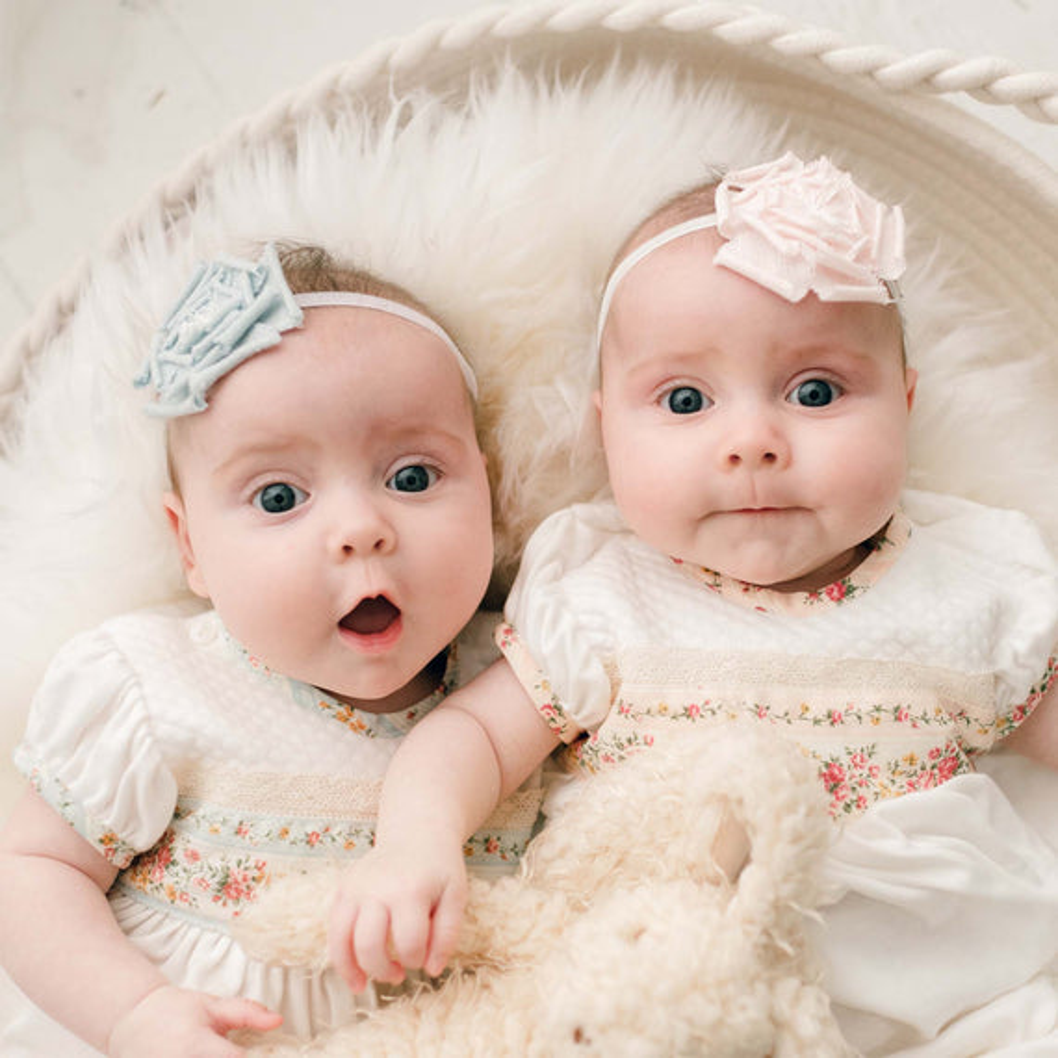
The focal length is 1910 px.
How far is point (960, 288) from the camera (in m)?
0.889
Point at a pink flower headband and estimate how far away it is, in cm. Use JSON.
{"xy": [793, 234], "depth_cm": 74.6}
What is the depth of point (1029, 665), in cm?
78.2
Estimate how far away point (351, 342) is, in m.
0.758
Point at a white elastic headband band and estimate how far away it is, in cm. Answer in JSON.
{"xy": [687, 232], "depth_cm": 78.2}
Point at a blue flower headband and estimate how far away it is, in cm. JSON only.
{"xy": [245, 329], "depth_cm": 75.3}
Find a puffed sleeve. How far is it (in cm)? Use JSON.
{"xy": [97, 750], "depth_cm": 75.5}
